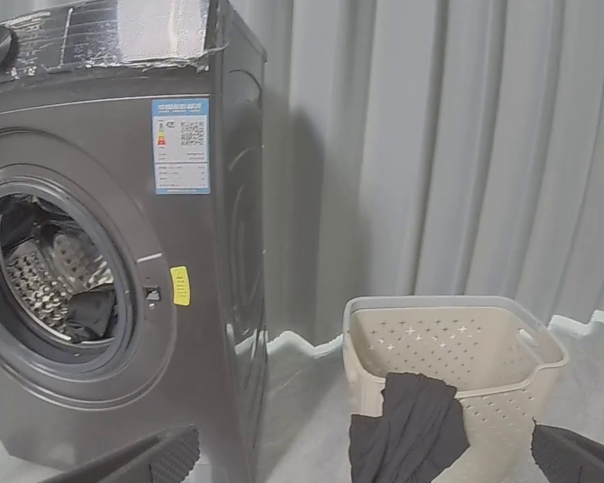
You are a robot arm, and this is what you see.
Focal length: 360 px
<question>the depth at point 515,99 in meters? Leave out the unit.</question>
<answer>0.882</answer>
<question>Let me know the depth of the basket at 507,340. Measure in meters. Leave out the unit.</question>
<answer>0.675</answer>
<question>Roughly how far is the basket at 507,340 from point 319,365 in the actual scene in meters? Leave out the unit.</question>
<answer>0.564</answer>
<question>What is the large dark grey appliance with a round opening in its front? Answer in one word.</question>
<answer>Washer</answer>
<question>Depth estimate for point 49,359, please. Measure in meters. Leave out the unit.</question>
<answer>0.541</answer>
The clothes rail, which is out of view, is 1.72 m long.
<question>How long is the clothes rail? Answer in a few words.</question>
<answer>1.72 m</answer>
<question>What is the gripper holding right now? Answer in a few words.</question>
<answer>Nothing, as far as can be seen.</answer>
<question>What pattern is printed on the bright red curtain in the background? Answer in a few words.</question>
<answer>The curtain is plain pale grey, not red.</answer>
